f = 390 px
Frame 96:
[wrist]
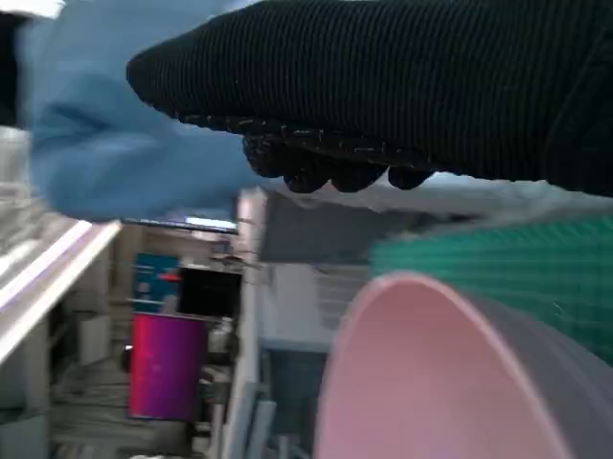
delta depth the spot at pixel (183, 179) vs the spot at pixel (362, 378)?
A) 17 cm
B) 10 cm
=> A
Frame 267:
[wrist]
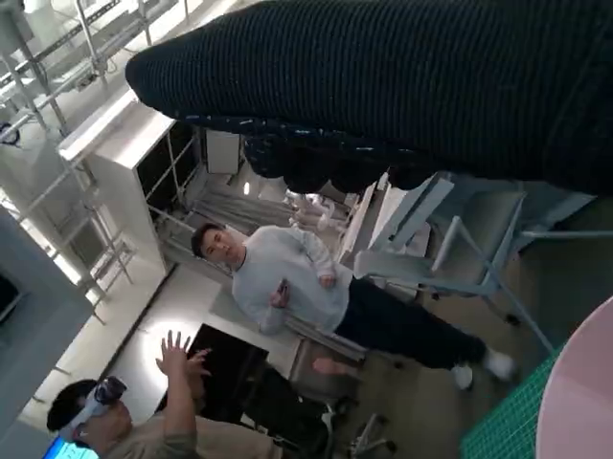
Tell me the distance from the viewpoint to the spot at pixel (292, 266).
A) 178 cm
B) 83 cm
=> A
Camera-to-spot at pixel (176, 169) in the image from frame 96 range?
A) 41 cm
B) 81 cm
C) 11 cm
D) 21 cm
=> A
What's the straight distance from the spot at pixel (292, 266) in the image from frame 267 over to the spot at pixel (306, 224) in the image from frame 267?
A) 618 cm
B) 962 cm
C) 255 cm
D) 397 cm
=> C
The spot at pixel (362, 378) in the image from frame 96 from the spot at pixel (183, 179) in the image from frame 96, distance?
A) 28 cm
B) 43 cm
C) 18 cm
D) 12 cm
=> A
